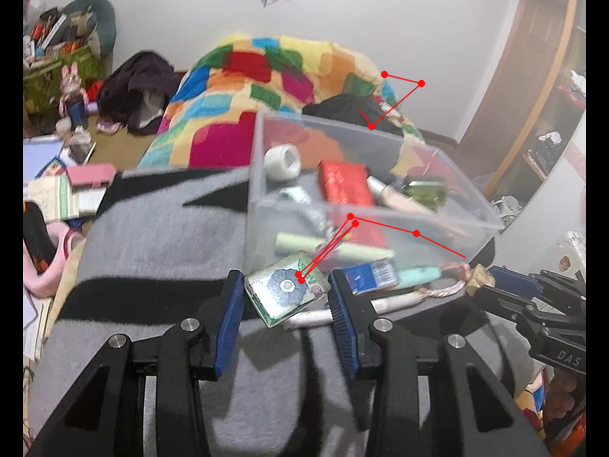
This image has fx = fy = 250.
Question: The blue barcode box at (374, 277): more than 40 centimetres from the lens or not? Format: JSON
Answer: {"result": false}

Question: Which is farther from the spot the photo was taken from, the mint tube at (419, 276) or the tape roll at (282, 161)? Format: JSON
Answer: {"result": "tape roll"}

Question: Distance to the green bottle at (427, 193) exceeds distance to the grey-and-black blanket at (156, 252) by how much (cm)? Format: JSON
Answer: {"result_cm": 11.1}

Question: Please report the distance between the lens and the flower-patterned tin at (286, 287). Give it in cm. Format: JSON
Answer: {"result_cm": 10.8}

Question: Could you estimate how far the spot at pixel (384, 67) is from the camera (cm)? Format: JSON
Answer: {"result_cm": 156.6}

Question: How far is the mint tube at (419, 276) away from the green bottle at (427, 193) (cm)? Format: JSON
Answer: {"result_cm": 12.9}

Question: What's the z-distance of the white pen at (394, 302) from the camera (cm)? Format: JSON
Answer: {"result_cm": 18.9}

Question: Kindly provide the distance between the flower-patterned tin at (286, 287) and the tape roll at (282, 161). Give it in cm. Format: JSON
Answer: {"result_cm": 17.8}

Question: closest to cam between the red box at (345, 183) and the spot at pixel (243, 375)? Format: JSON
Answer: {"result": "spot at pixel (243, 375)"}

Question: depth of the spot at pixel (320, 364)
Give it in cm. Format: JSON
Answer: {"result_cm": 15.3}

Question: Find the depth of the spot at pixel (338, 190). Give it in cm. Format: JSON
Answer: {"result_cm": 26.6}

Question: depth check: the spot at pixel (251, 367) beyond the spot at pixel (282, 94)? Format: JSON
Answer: {"result": false}

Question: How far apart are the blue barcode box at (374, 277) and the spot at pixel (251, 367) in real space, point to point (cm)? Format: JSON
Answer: {"result_cm": 11.5}

